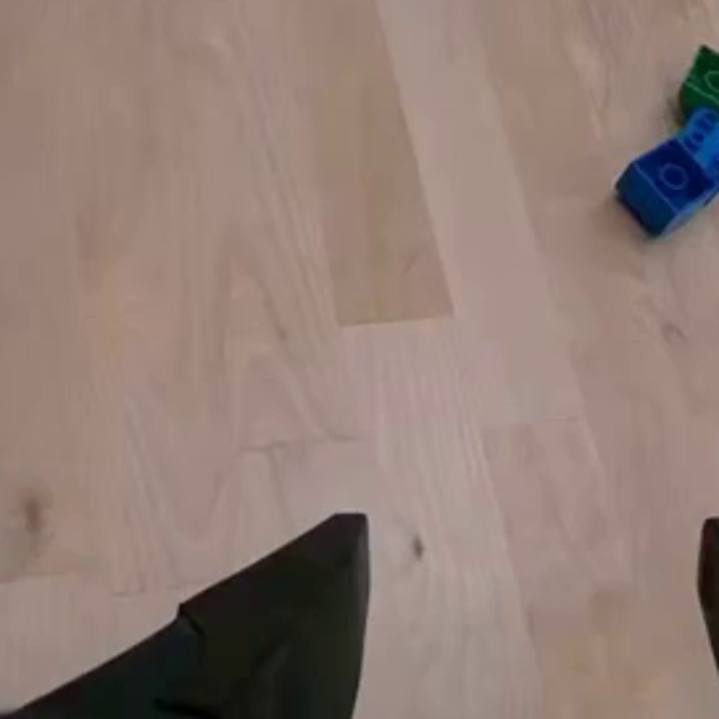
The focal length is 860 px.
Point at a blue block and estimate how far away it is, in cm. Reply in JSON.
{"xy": [667, 185], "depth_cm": 38.6}
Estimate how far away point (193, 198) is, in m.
0.34
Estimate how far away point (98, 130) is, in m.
0.34
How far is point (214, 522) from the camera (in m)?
0.30
